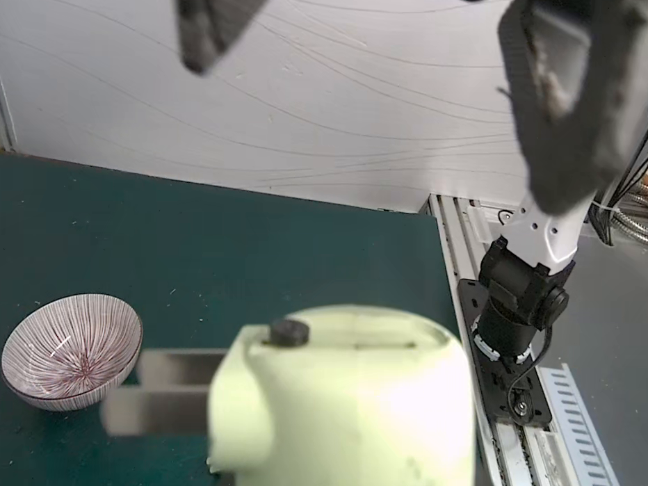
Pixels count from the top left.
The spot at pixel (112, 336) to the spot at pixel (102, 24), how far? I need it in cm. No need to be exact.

45

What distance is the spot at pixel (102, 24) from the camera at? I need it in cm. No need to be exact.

69

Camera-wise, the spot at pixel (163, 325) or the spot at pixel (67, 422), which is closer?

spot at pixel (67, 422)

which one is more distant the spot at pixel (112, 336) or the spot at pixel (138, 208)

spot at pixel (138, 208)

